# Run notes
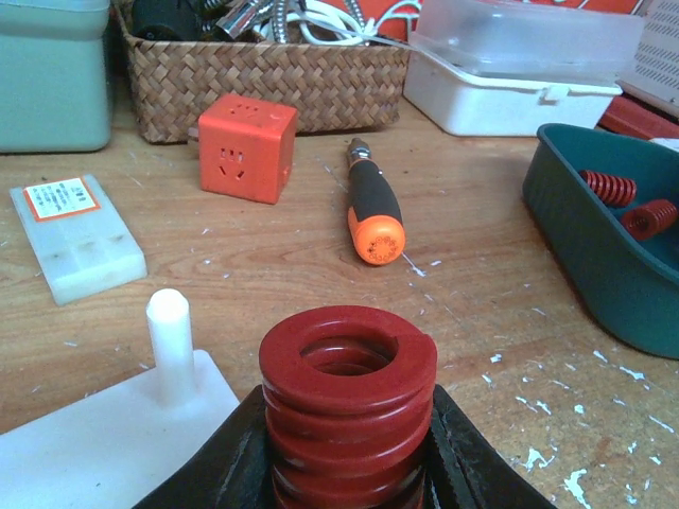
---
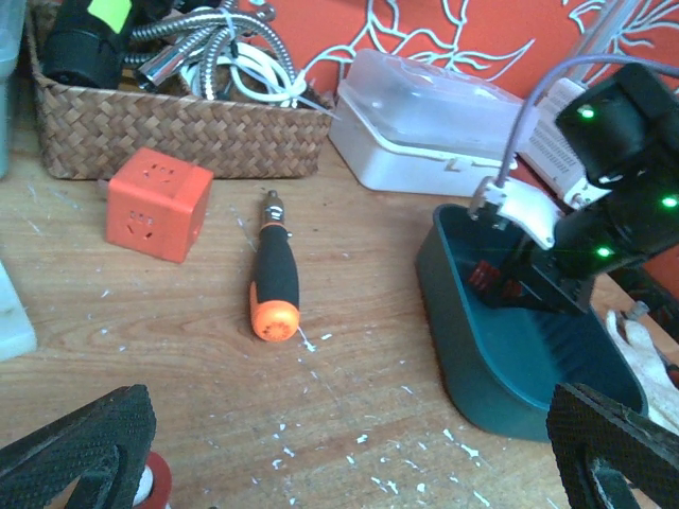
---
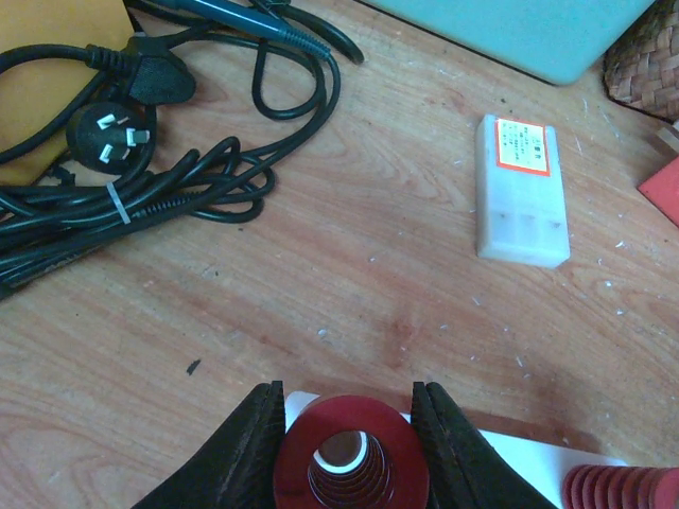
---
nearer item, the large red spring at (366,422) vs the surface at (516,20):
the large red spring at (366,422)
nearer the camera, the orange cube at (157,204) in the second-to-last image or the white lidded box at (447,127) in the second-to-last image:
the orange cube
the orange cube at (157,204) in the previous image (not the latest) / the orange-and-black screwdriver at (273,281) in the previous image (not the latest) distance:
9.8 centimeters
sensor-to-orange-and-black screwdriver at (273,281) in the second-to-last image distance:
30.7 centimeters
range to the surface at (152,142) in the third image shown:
21.5 centimeters
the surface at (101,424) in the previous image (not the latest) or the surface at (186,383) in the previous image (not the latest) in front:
the surface at (101,424) in the previous image (not the latest)
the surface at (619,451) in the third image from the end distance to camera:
20.8 centimeters
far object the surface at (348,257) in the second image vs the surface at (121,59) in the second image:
the surface at (348,257) in the second image
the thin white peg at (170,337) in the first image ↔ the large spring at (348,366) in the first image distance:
8.0 centimeters
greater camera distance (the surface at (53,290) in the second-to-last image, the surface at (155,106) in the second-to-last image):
the surface at (155,106) in the second-to-last image
